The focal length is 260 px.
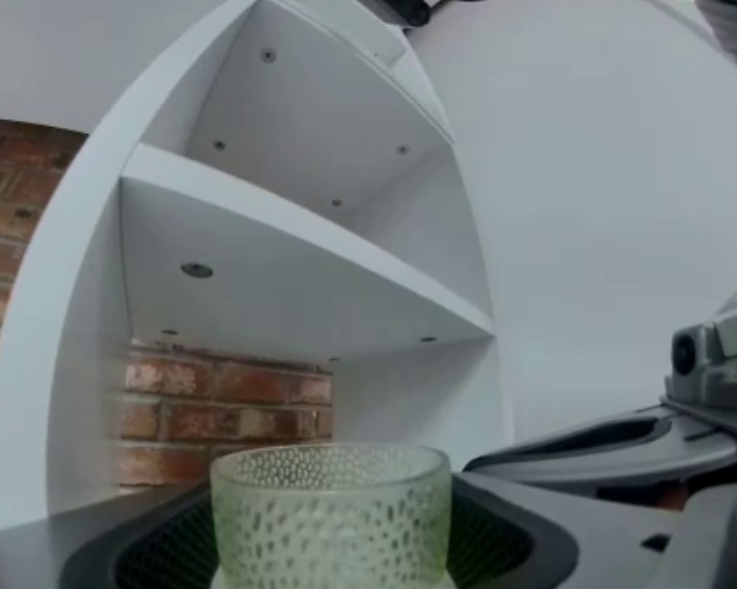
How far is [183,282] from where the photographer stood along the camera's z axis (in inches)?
4.60

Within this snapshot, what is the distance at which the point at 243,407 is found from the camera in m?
0.32

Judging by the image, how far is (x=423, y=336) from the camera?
8.70 inches

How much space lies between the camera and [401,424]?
247 mm

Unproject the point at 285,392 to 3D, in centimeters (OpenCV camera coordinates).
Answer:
(-12.7, 15.0, 37.6)

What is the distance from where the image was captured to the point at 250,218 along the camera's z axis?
0.09 metres

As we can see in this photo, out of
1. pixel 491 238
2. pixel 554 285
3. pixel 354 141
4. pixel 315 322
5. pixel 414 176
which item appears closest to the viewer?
pixel 315 322

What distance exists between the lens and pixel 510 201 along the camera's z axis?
62.2cm

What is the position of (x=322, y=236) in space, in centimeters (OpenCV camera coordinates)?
(-1.7, -2.3, 10.2)

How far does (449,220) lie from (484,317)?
0.13 m

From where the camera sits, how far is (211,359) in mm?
312

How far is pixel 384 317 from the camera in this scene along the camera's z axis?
175 millimetres

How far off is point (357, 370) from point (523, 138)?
740 mm

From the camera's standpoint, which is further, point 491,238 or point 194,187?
point 491,238

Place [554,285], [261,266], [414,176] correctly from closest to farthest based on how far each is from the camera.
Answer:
[261,266]
[414,176]
[554,285]

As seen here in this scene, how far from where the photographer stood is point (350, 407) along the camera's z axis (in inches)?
12.00

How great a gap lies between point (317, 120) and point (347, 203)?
0.14 metres

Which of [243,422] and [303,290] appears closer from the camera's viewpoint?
[303,290]

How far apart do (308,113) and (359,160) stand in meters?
0.09

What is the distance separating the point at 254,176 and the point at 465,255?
0.930ft

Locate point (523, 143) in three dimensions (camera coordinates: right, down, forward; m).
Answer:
(0.402, -0.405, 0.639)

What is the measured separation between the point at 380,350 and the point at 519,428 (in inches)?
15.37

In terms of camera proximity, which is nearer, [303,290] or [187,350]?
[303,290]
